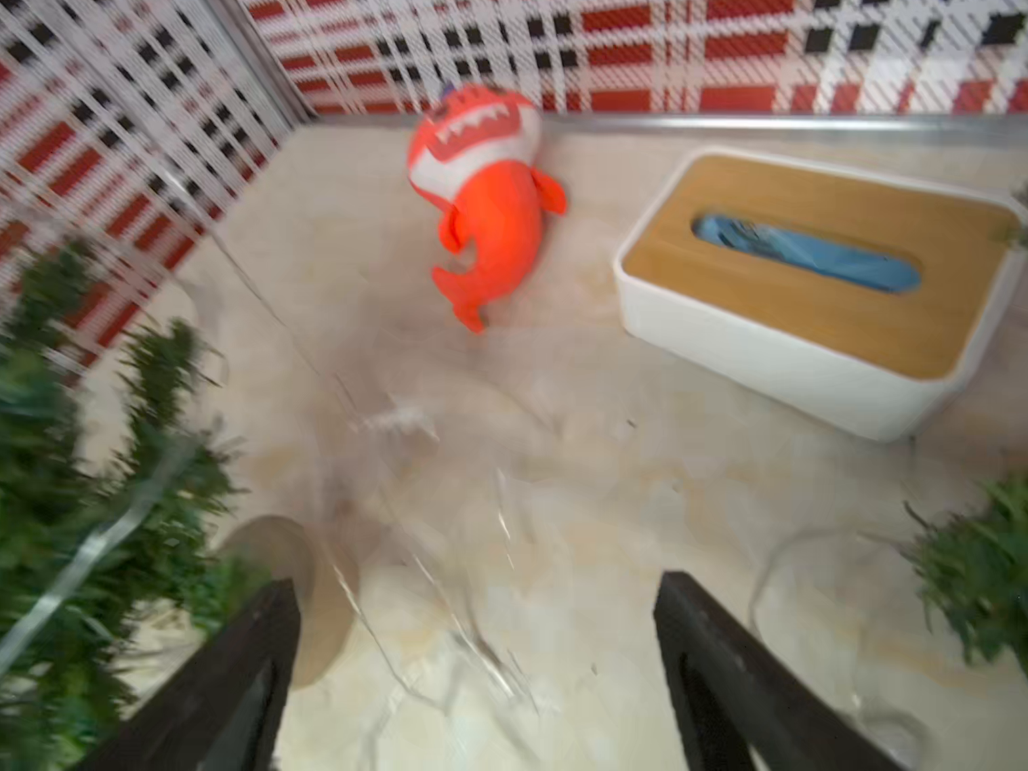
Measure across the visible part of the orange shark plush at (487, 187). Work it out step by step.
True size ~ 17.9 cm
Edge pixels: (464, 87), (511, 291)
Size in pixels = sqrt((511 - 464)**2 + (291 - 87)**2) = 209 px
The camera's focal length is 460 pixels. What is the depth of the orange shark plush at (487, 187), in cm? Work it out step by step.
Distance = focal length * true size / size in pixels = 460 * 17.9 / 209 = 39.4 cm
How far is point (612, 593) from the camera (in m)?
0.26
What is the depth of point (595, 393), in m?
0.33
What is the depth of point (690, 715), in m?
0.09
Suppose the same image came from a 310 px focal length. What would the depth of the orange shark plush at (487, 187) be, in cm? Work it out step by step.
Distance = focal length * true size / size in pixels = 310 * 17.9 / 209 = 26.6 cm
